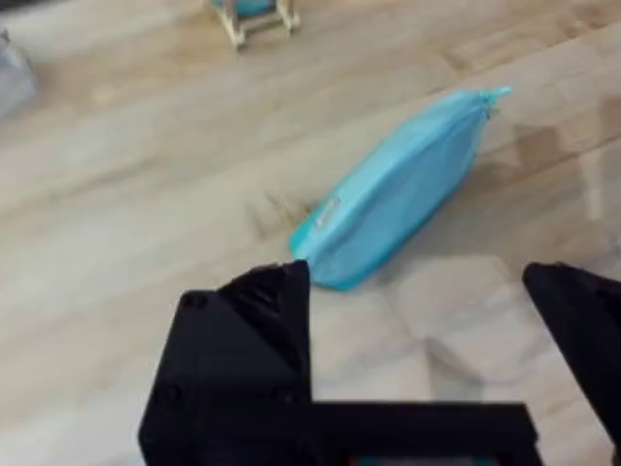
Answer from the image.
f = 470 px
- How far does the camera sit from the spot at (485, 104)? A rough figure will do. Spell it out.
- forty-three centimetres
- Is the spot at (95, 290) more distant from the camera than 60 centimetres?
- no
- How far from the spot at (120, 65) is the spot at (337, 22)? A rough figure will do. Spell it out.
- twenty-six centimetres
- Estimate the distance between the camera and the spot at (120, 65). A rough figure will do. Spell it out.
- fifty-five centimetres
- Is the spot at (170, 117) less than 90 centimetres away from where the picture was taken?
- yes
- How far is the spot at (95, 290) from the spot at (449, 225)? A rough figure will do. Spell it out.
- thirty-five centimetres
